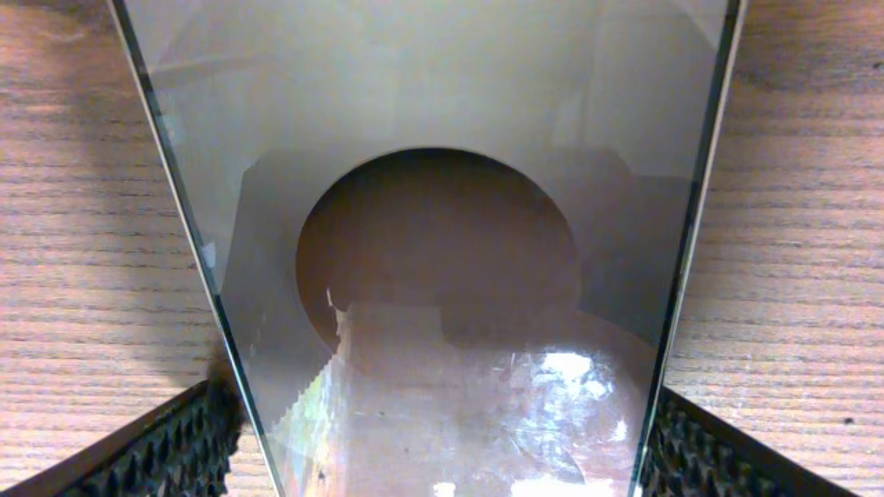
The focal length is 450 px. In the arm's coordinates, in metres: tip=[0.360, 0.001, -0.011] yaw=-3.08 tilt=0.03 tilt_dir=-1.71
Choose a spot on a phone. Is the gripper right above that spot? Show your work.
Phone: pixel (437, 156)
Where the gripper would land: (440, 407)
Error right in the picture: about -0.001 m
Error up in the picture: about 0.055 m
Picture right, in the arm's axes = (cos(yaw), sin(yaw)) = (cos(-3.08), sin(-3.08)) = (-0.998, -0.062)
Picture up, in the arm's axes = (-sin(yaw), cos(yaw)) = (0.062, -0.998)
Move = error right * picture right + error up * picture up = -0.001 * (-0.998, -0.062) + 0.055 * (0.062, -0.998) = (0.004, -0.055) m
Goal = tip + move = (0.360, 0.001) + (0.004, -0.055) = (0.364, -0.054) m
Distance to move = sqrt(0.004^2 + (-0.055)^2) = 0.055 m
Lined up (within 0.02 m)? 0.055 >= 0.02, so no
